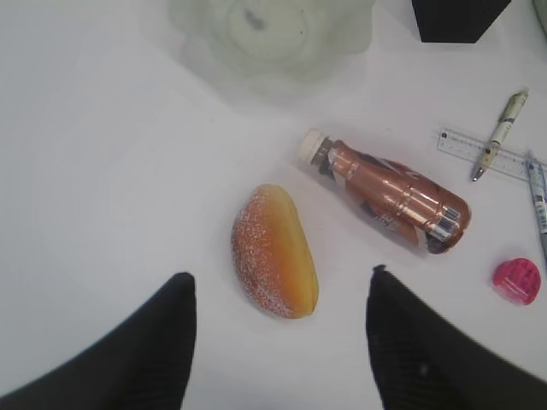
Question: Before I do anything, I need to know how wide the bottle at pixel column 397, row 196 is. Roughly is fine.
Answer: 2 inches

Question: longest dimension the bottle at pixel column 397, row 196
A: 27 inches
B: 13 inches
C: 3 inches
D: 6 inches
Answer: D

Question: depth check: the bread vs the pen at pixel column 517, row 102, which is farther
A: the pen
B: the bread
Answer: A

